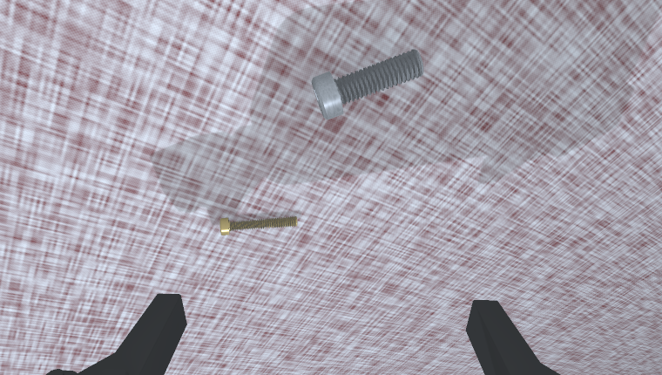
(1) Range to the spot at x=75, y=214? Measure in centimeters. Write numbers in words.
Solution: fifteen centimetres
(2) distance camera the bolt at x=255, y=223
Measure in centimeters. Write numbers in words.
Solution: sixteen centimetres
(3) whether the spot at x=564, y=272 is farther from the viewer than the spot at x=146, y=353
Answer yes or no.
Solution: yes
(4) Which is farther out, the spot at x=219, y=140 or the spot at x=554, y=173?
Solution: the spot at x=554, y=173
(5) Not the pixel distance, the real one: how far is the bolt at x=255, y=223 from the spot at x=554, y=173? Measure in centimeters. Write numbers in words.
Solution: fifteen centimetres
(6) Less than 10 centimetres between the lens and the spot at x=374, y=337? Answer yes or no.
Solution: no
(7) depth of the spot at x=601, y=139
Measure in centimeters. Write numbers in words.
Solution: nineteen centimetres
(8) The spot at x=146, y=353 and the spot at x=564, y=272: distance? Measure in centimeters. Write numbers in words.
Solution: twenty-six centimetres
